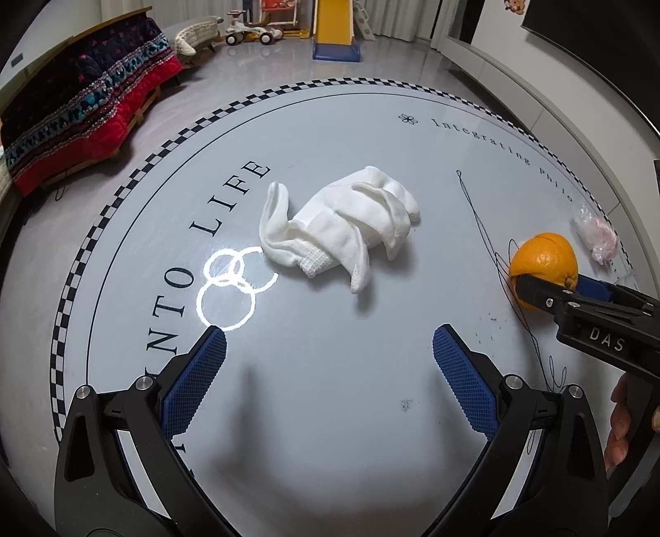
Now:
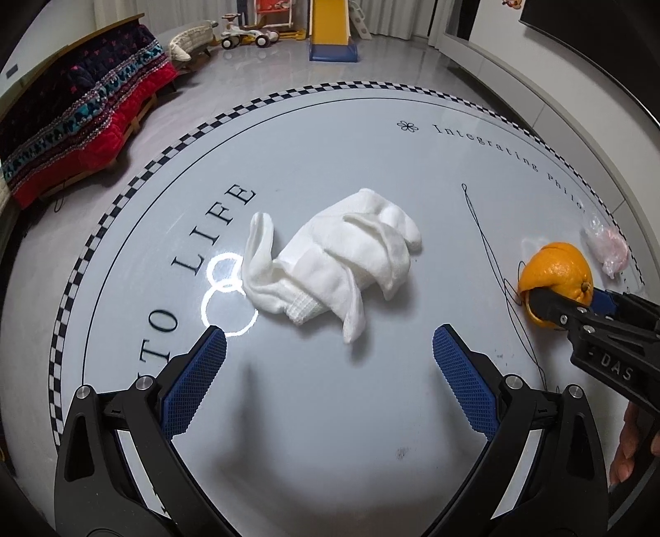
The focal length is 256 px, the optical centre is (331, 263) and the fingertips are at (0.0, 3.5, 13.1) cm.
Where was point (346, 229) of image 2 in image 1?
[354, 195]
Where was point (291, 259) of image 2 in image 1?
[304, 220]
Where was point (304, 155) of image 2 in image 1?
[314, 139]
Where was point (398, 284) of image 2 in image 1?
[400, 243]
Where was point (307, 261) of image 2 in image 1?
[320, 220]
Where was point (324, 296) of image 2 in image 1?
[334, 250]
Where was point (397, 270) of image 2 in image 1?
[399, 229]
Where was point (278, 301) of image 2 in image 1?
[292, 255]
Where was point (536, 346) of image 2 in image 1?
[528, 318]
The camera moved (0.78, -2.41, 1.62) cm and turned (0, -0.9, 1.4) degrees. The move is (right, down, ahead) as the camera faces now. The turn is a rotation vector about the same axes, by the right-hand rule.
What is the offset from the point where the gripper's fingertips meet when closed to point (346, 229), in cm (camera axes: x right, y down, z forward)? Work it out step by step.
Match in image 1: (354, 195)
Lens distortion: small
Without the rotation = (354, 195) rotated by (0, 0.9, -1.4) degrees = (356, 194)
Parallax in y = 194 - 229 = -35 px
Pixels from centre = 194 - 263 = -69 px
Depth = (focal length × move down - pixels from centre × move ahead) / parallax = (256 × (-2.41) - (-69) × 1.62) / (-35) = (-616.96 - (-111.78)) / (-35) = -505.18 / (-35) = 14.4 cm
Right of the camera = (x - centre x) × depth / focal length = (346 - 331) × 14.4 / 256 = 0.8 cm
Down from the camera = (y - centre y) × depth / focal length = (229 - 263) × 14.4 / 256 = -1.9 cm
From the fingertips = (right, down, depth) - fingertips = (0.8, -1.9, 14.4) - (0.0, 3.5, 13.1) = (0.8, -5.4, 1.3) cm
Would the fingertips close on that exact spot? no
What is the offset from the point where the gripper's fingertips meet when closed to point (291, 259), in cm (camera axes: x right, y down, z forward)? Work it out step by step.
Match in image 1: (304, 220)
Lens distortion: small
Without the rotation = (304, 220) rotated by (0, 0.9, -1.4) degrees = (307, 221)
Parallax in y = 221 - 259 = -38 px
Pixels from centre = 221 - 263 = -42 px
Depth = (focal length × move down - pixels from centre × move ahead) / parallax = (256 × (-2.41) - (-42) × 1.62) / (-38) = (-616.96 - (-68.04)) / (-38) = -548.92 / (-38) = 14.4 cm
Right of the camera = (x - centre x) × depth / focal length = (291 - 331) × 14.4 / 256 = -2.2 cm
Down from the camera = (y - centre y) × depth / focal length = (259 - 263) × 14.4 / 256 = -0.2 cm
From the fingertips = (right, down, depth) - fingertips = (-2.2, -0.2, 14.4) - (0.0, 3.5, 13.1) = (-2.2, -3.7, 1.3) cm
Would the fingertips close on that exact spot? no
